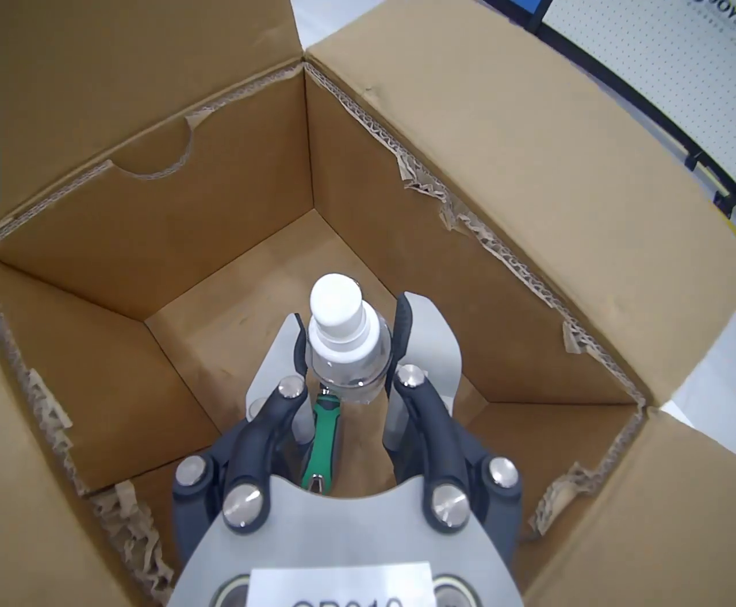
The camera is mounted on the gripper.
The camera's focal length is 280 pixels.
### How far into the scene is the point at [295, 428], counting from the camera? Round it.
8 centimetres

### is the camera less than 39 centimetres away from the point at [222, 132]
Yes

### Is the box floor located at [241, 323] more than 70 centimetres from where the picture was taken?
No

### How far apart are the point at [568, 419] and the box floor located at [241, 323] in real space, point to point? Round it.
28 centimetres

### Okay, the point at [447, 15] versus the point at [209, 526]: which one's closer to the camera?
The point at [209, 526]

